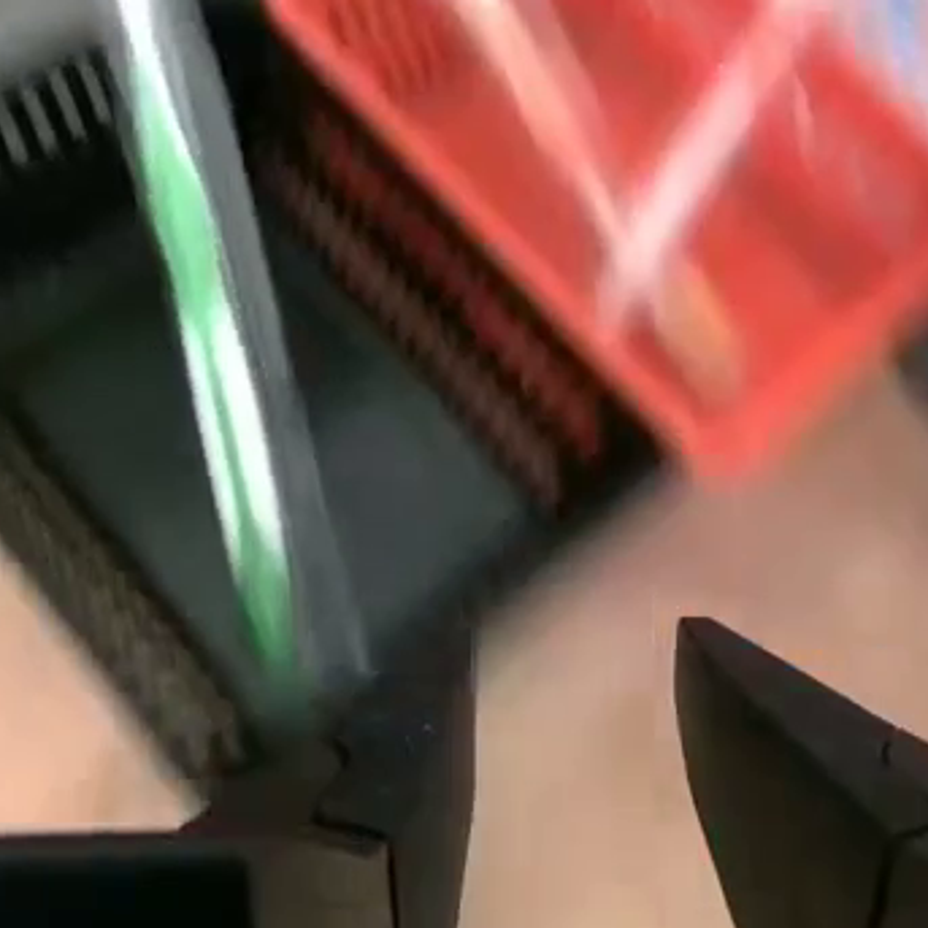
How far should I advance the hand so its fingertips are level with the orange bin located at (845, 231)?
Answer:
15.3 cm
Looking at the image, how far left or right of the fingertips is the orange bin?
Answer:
Right by 8.7 cm
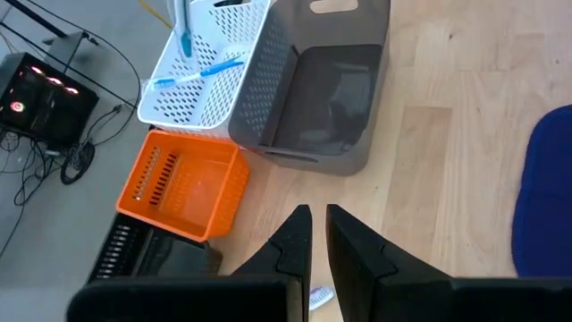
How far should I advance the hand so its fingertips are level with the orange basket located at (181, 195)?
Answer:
25.7 cm
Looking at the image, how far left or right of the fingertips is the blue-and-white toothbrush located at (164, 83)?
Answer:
Left by 17.7 cm
